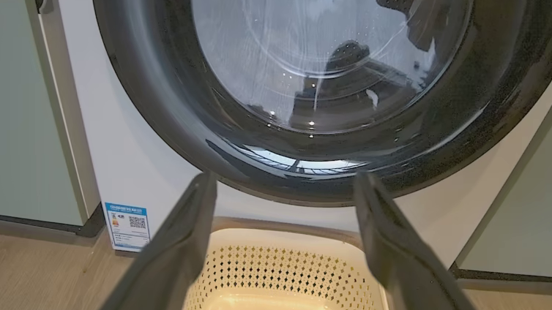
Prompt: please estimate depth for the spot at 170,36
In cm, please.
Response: Its depth is about 38.8 centimetres.

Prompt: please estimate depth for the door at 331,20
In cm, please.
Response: Its depth is about 38.8 centimetres.

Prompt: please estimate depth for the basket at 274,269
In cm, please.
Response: Its depth is about 62.1 centimetres.

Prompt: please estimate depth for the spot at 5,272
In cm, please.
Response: Its depth is about 65.9 centimetres.

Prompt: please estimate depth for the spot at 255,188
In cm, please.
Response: Its depth is about 48.7 centimetres.

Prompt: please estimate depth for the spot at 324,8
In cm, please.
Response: Its depth is about 38.1 centimetres.

